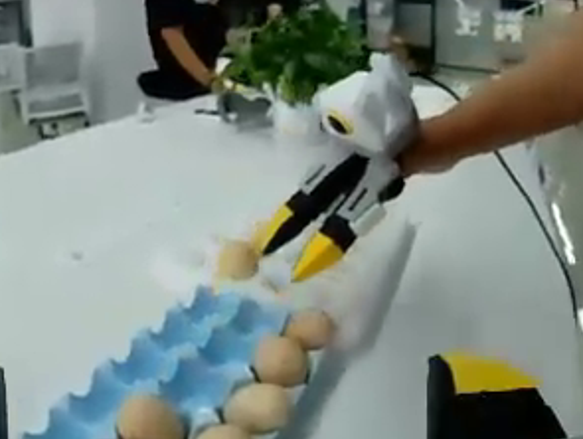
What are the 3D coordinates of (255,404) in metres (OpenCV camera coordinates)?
(-0.019, 0.120, 0.254)

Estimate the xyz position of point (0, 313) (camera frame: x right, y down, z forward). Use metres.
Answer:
(-0.301, 0.111, 0.363)

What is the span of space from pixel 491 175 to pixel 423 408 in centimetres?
61.9

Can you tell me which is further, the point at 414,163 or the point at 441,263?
the point at 441,263

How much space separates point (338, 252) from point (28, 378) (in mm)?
291

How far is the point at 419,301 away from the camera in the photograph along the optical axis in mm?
437

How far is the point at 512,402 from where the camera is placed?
0.282 ft

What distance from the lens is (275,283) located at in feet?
1.35

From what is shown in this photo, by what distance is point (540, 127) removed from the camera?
1.072ft

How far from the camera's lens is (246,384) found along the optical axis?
283mm

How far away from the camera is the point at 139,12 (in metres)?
3.08

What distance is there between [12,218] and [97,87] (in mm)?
2813

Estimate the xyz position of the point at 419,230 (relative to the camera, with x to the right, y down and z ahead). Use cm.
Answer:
(18.4, 1.8, 58.2)

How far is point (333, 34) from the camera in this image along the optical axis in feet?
3.07

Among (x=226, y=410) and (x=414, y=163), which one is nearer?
(x=226, y=410)

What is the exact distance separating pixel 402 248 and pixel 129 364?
1.208ft

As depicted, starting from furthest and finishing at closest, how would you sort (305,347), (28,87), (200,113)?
(28,87) > (200,113) > (305,347)

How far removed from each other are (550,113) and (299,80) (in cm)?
66.5

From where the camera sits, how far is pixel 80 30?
2.87m

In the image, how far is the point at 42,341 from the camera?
340 millimetres

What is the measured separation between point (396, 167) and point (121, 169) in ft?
1.98

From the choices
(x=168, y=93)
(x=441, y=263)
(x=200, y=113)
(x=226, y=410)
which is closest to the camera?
(x=226, y=410)

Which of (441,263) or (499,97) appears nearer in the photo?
(499,97)
